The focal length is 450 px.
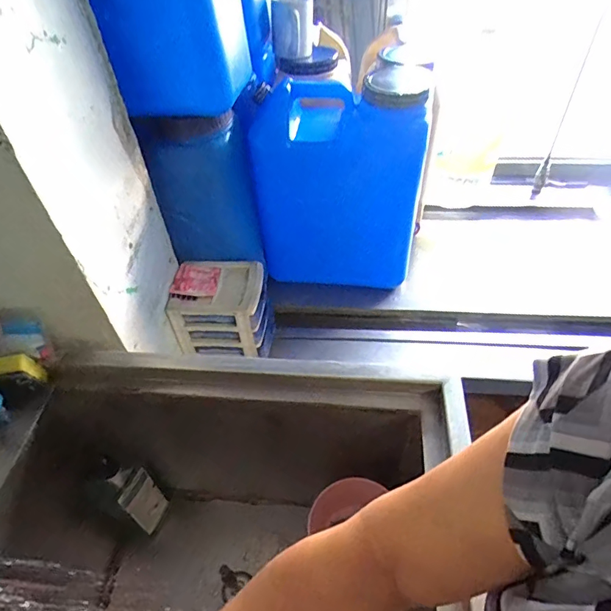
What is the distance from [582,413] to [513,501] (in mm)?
64

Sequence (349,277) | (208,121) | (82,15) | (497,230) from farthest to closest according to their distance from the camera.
(497,230) → (349,277) → (208,121) → (82,15)

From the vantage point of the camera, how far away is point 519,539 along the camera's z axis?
24.4cm

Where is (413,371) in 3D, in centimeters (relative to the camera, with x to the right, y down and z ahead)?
(23.0, 13.9, 95.4)

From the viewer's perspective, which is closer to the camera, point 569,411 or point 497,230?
point 569,411

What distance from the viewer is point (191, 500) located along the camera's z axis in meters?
0.911

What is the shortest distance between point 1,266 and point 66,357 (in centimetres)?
16.2

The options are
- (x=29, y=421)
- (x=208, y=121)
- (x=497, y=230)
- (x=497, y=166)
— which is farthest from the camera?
(x=497, y=166)

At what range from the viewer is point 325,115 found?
83.1 centimetres

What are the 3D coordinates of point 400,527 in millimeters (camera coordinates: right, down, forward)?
(64, 149, 302)

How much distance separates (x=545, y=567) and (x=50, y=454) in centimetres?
72.3

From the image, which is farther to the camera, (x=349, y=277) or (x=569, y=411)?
(x=349, y=277)

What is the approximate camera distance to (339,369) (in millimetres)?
600

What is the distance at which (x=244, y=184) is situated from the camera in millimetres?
894

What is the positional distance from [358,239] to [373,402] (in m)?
0.503

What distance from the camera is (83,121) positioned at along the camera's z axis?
56.6cm

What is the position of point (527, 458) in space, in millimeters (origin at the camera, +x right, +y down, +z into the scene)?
(118, 81, 238)

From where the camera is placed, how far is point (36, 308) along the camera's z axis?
0.613m

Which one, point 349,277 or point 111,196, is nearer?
point 111,196

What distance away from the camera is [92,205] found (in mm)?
597

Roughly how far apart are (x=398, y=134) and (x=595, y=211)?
1.076 m

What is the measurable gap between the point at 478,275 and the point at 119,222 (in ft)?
3.726

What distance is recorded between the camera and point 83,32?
0.550 metres
